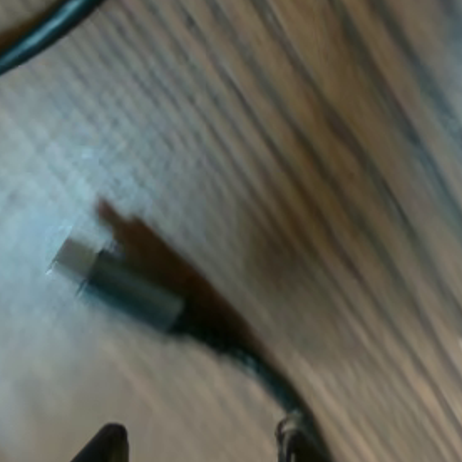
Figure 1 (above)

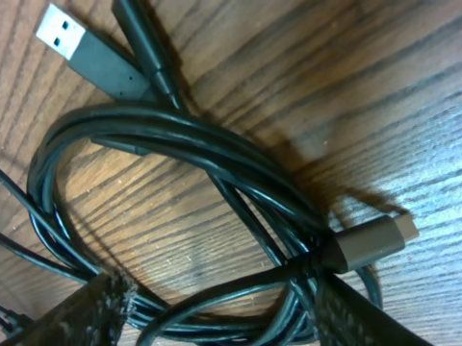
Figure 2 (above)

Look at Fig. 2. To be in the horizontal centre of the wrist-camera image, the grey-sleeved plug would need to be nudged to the left.
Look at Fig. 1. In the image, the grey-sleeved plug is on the left.
